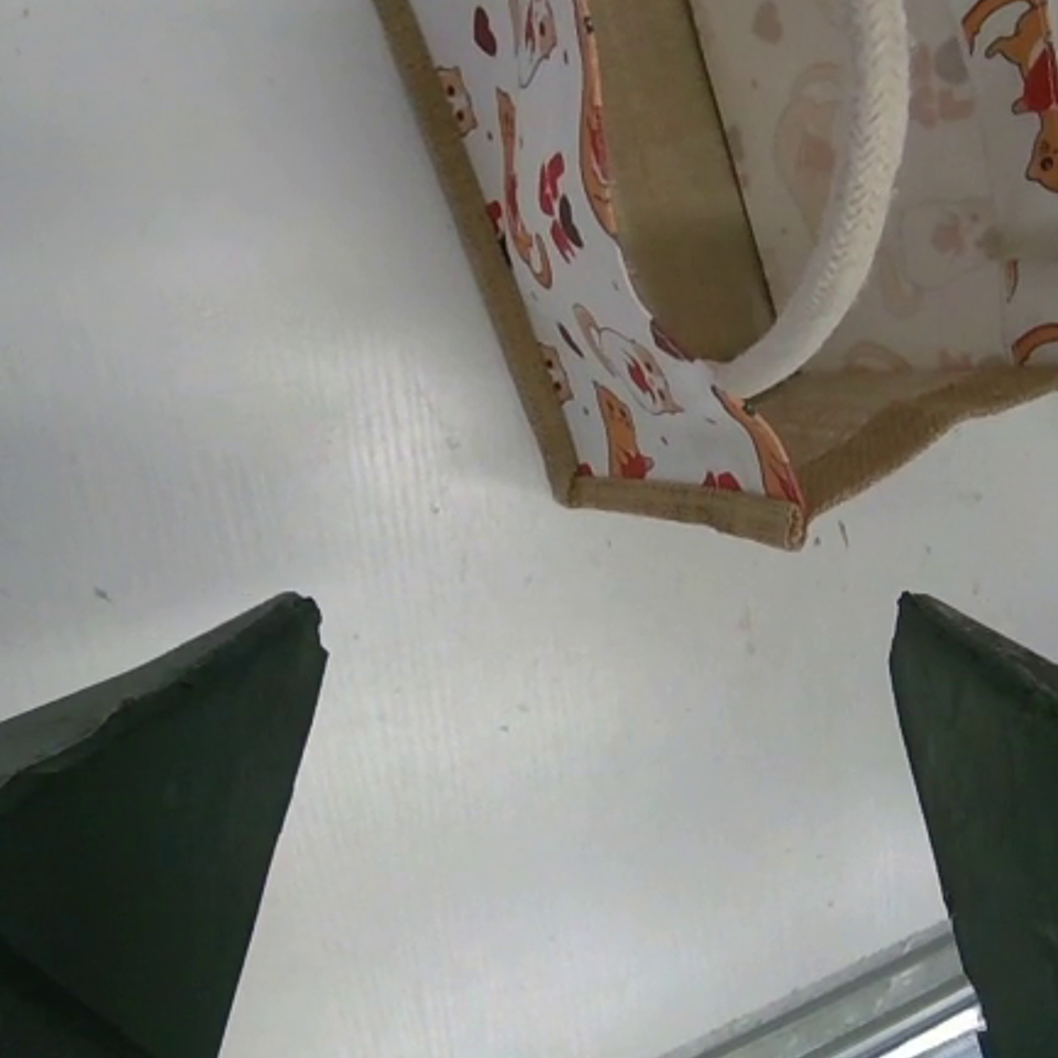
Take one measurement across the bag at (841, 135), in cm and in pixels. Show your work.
True size ≈ 20.6 cm
Endpoints: (475, 270), (1056, 57)
Size in pixels = √((1056 − 475)² + (270 − 57)²) = 619 px
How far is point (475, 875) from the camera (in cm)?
39.9
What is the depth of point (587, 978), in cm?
42.8
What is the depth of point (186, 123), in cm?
32.3
